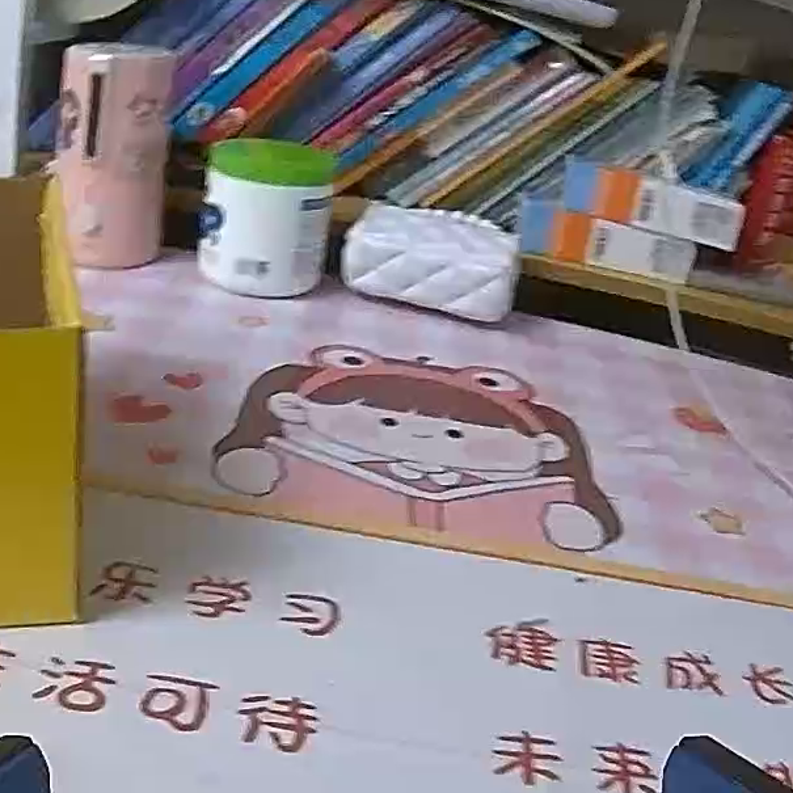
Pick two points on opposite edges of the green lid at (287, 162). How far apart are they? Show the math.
Actual size ≈ 9.1 cm
Opposite edges: (207, 157), (335, 166)
Apparent size = √((335 - 207)² + (166 - 157)²) = 128 px
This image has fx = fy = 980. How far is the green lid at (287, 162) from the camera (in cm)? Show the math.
Distance from the camera = focal length · actual size / apparent size = 980 · 9.1 / 128 = 69.7 cm
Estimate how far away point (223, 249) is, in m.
0.681
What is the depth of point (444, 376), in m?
0.618
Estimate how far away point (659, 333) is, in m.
0.783
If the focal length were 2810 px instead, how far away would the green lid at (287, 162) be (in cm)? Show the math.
Distance from the camera = focal length · actual size / apparent size = 2810 · 9.1 / 128 = 199.8 cm
